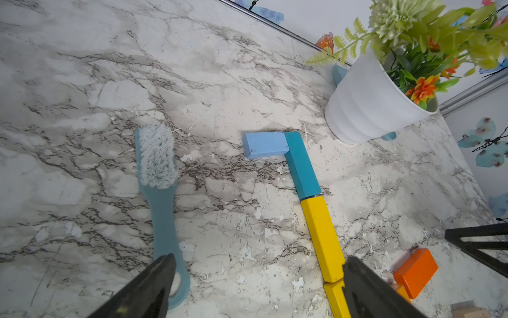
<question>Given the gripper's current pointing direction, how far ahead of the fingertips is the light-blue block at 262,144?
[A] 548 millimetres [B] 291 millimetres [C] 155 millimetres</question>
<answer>[C]</answer>
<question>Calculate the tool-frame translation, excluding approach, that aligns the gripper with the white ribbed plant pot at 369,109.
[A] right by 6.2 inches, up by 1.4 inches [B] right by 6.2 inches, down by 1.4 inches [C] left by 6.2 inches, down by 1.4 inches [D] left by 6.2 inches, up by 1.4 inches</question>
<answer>[A]</answer>
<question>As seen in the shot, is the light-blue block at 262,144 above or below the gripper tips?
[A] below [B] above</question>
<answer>[B]</answer>
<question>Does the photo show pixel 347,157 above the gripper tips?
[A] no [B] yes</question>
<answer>[B]</answer>
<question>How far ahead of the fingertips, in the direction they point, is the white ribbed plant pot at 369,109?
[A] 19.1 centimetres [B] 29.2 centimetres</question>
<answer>[A]</answer>
